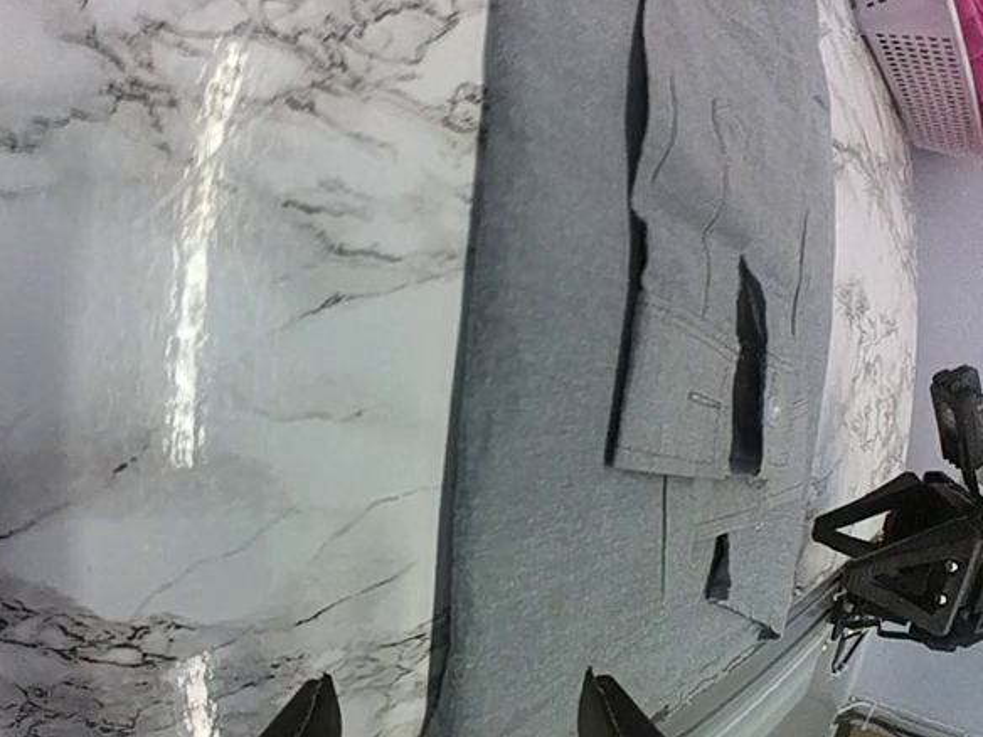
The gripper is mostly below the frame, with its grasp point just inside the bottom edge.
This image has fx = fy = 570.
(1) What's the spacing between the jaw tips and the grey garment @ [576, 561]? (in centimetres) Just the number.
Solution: 8.5
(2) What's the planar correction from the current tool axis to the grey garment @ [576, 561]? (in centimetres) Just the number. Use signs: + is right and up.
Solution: (3.6, -2.6)
